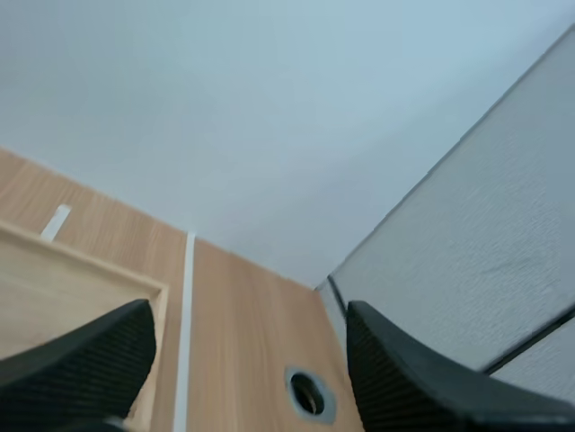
range the surface at (529, 237) to the surface at (505, 391): 43.0 cm
closer to viewer the surface at (529, 237) vs the surface at (397, 166): the surface at (529, 237)
farther from camera (the surface at (412, 81) vs the surface at (505, 391)): the surface at (412, 81)
viewer distance to the surface at (261, 397): 38.5 cm
range the surface at (261, 397) to the surface at (397, 166): 38.1 cm
camera-to-surface at (542, 34) distance: 47.2 cm
the surface at (296, 41) distance to camera: 41.6 cm
distance the surface at (412, 81) to the surface at (296, 41): 17.1 cm
